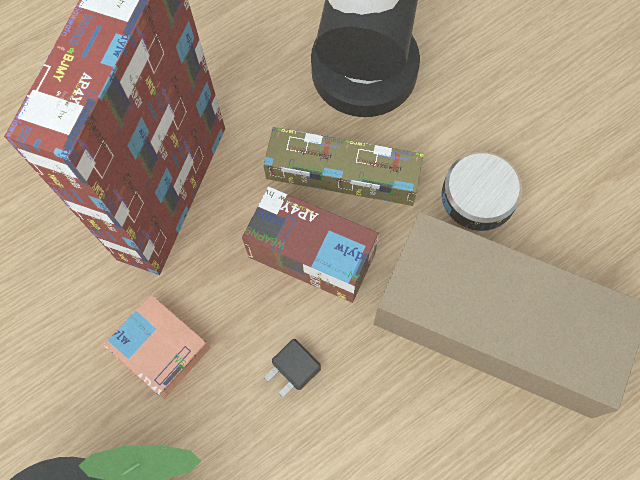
The depth of the box at pixel (157, 346) is 76.7 centimeters.
Point (132, 286) has a depth from the camera of 82.1 centimeters.
In this image, the depth of point (400, 99) is roughly 86.9 centimeters.
The camera is separated from point (122, 32) by 57.1 centimeters.
The distance between the camera and point (338, 143) comes out to 82.9 centimeters.
The depth at point (181, 220) is 83.4 centimeters.
Seen from the camera, point (389, 72) lies at a depth of 79.8 centimeters.
